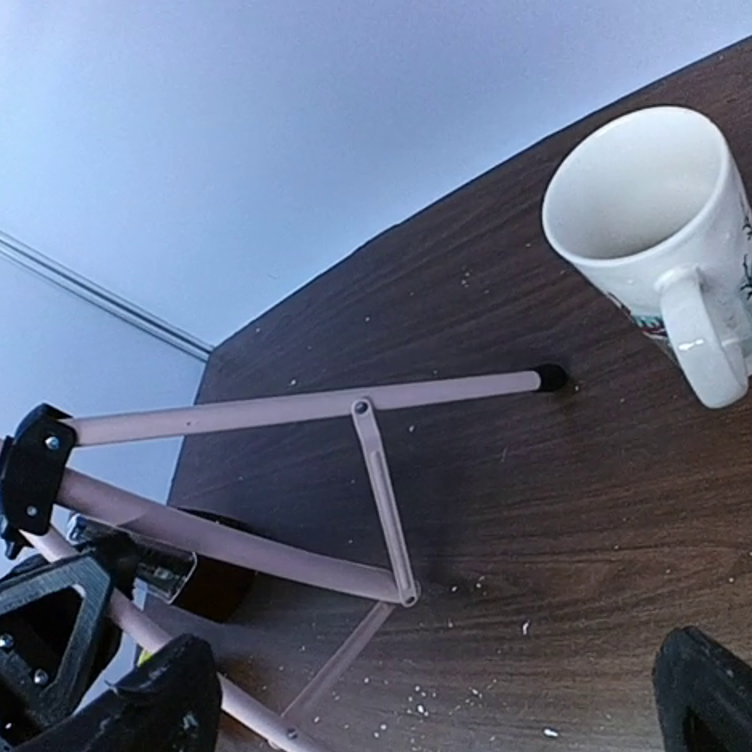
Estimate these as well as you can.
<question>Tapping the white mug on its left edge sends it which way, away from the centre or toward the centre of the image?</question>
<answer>away from the centre</answer>
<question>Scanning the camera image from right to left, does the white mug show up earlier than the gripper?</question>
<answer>yes</answer>
